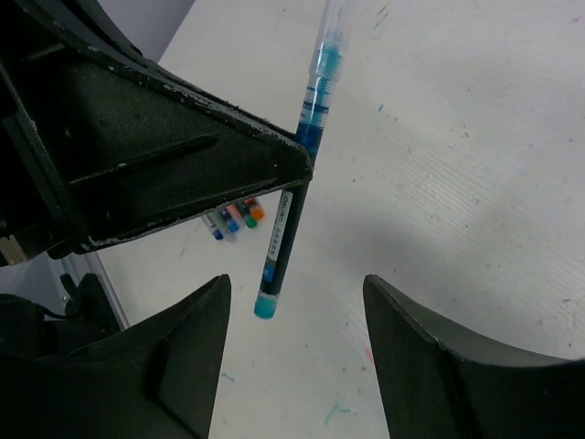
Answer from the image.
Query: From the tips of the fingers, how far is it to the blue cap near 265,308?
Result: About 2.2 centimetres from the blue cap near 265,308.
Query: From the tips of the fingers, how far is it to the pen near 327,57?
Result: About 8.0 centimetres from the pen near 327,57.
